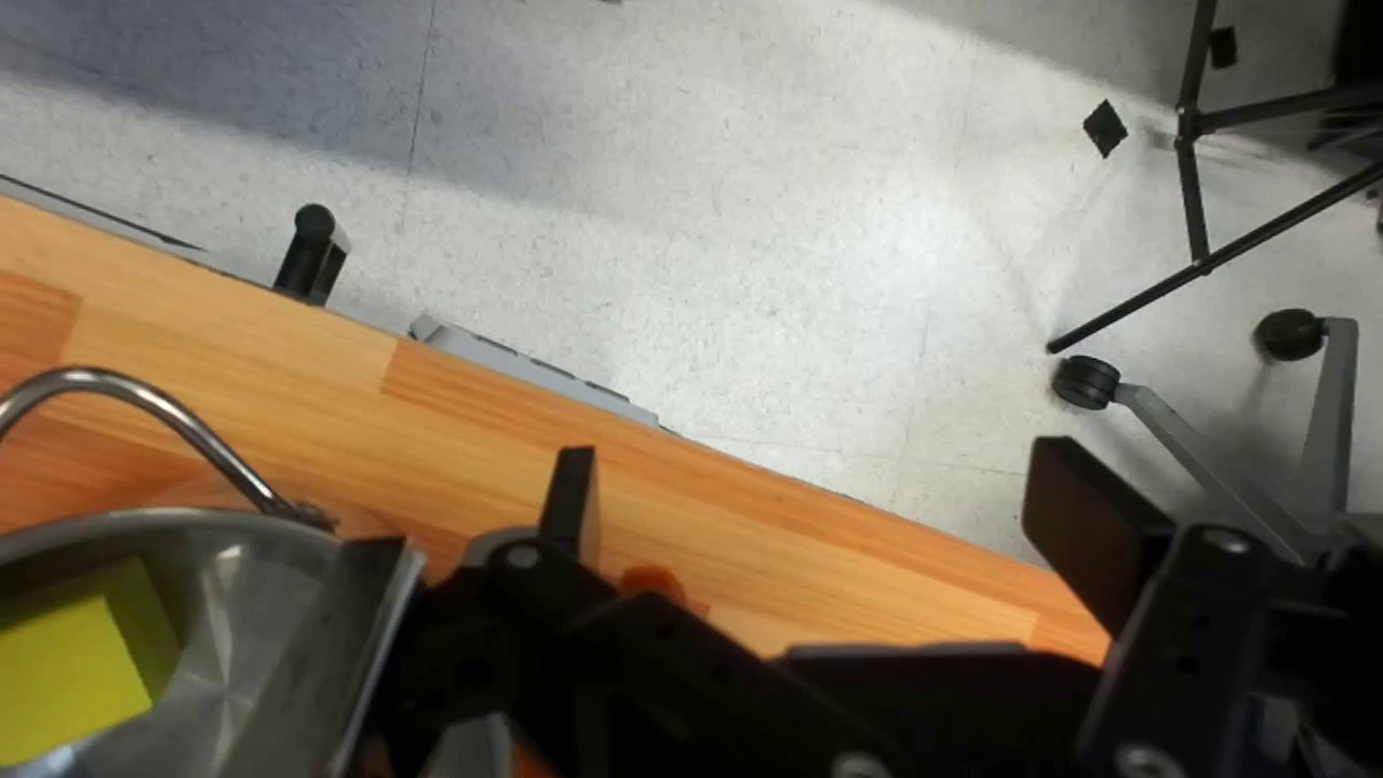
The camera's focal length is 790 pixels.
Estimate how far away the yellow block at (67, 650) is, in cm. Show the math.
Physical size: about 3.1 cm
Endpoints: (46, 599), (100, 731)
Size in pixels = sqrt((100 - 46)^2 + (731 - 599)^2) = 143 px
Depth = focal length * physical size / size in pixels = 790 * 3.1 / 143 = 17.1 cm
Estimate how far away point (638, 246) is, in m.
0.84
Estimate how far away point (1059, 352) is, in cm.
105.2
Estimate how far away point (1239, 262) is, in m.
1.16
